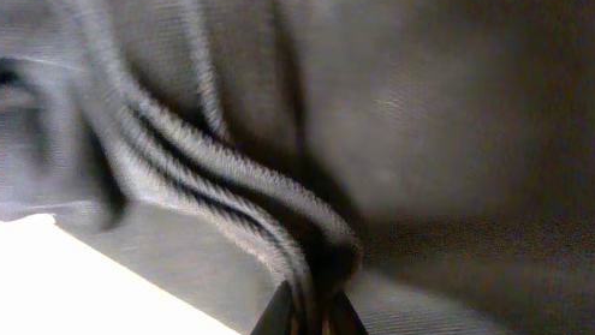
The spot at <588, 69> — depth? -> Maybe 7.6 cm.
Please tell me the depth of the spot at <156, 249> as seen from the camera. -> I'd say 15.7 cm.
In the actual world, the spot at <593, 190> is how far from the spot at <566, 233>? -> 1.2 cm or so.
Compare the depth of the spot at <6, 253> and the spot at <417, 121>. Which is farther? -> It's the spot at <6, 253>.
The spot at <566, 233> is how far from the camera? -> That's 9.0 cm.
